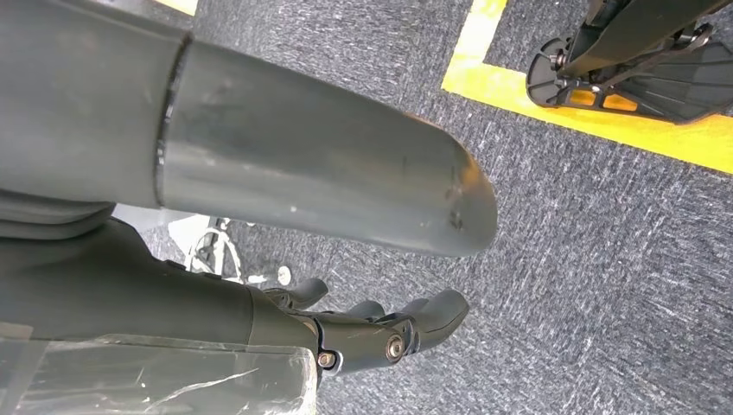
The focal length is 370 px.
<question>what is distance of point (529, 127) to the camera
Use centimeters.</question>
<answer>67.1 centimeters.</answer>
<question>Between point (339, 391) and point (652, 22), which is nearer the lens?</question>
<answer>Point (652, 22).</answer>
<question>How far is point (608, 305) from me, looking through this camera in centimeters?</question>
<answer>58.9 centimeters.</answer>
